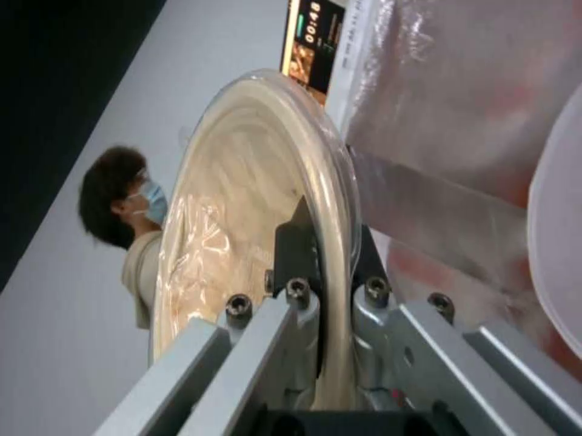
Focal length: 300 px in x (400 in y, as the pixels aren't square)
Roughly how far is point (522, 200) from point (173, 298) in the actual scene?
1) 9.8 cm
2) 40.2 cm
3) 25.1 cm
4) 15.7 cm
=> 2
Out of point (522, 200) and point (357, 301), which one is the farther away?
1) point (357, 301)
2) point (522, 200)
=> 2
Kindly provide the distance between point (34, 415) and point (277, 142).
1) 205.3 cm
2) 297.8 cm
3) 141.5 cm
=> 2
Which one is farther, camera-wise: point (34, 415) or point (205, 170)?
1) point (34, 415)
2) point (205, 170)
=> 1
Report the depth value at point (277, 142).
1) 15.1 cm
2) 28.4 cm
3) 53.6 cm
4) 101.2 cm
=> 1
